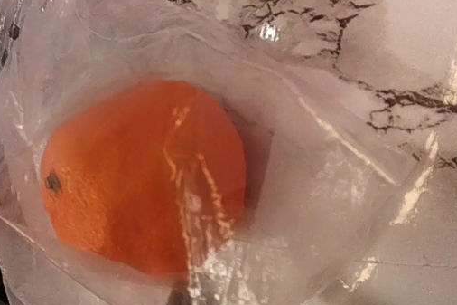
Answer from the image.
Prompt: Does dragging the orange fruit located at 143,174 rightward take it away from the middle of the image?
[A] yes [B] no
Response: B

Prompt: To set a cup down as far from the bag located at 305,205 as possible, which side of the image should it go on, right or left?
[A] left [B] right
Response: A

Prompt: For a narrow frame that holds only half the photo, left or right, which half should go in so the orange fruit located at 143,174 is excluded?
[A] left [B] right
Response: B

